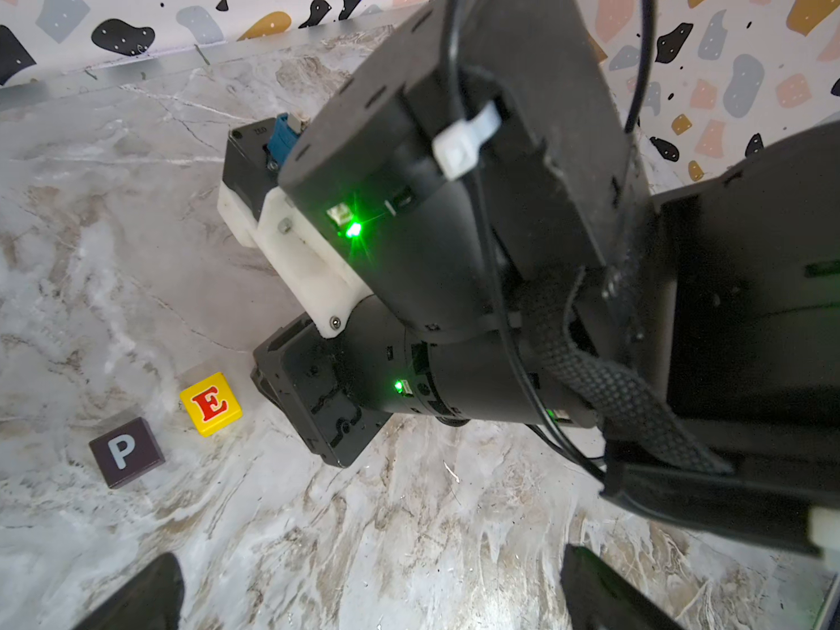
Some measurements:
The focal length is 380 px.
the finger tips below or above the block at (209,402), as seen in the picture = below
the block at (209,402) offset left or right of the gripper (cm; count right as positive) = -10.5
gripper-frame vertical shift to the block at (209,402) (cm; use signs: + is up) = -4.8
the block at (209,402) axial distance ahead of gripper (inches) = 5.6
